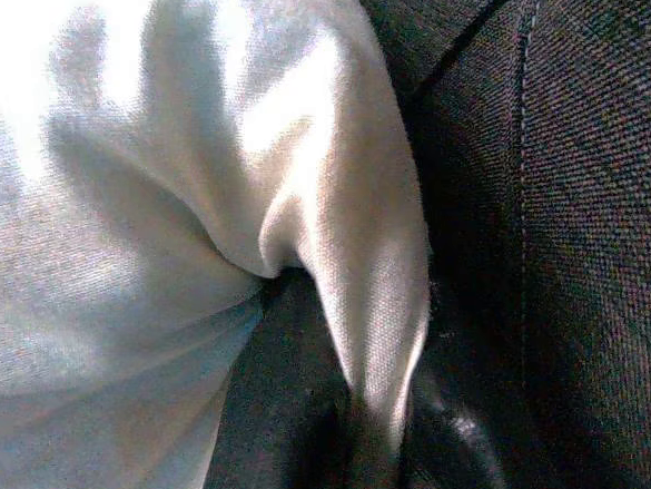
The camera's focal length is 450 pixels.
In camera coordinates, pixel 167,138 has a depth of 2.4 in.
Checking pixel 187,406 against pixel 122,195, the one with less depth is pixel 122,195.
Judging by eye, pixel 239,79 is 2.4 in from the camera.
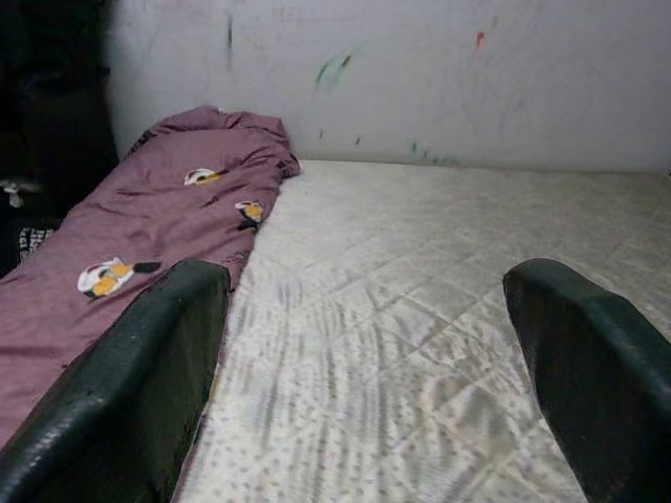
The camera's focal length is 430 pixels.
In camera coordinates, pixel 320,262 has a depth of 32.5 in.
Judging by eye, pixel 475,23 is 46.2 in from the camera.
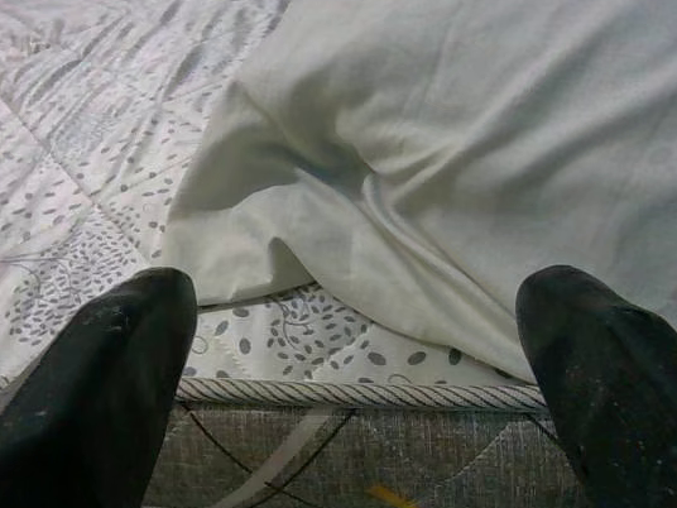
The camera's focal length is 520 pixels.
In camera coordinates, pixel 585,140 has a depth of 6.1 in.
Judging by eye, pixel 154,212 is 12.6 in from the camera.
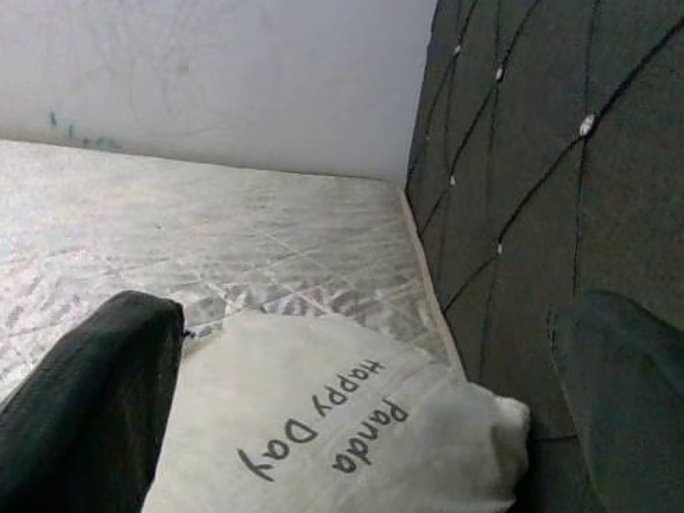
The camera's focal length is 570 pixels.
In camera coordinates, pixel 658,333 has a depth of 3.2 in.
Judging by eye, pixel 583,7 is 19.8 in from the camera.
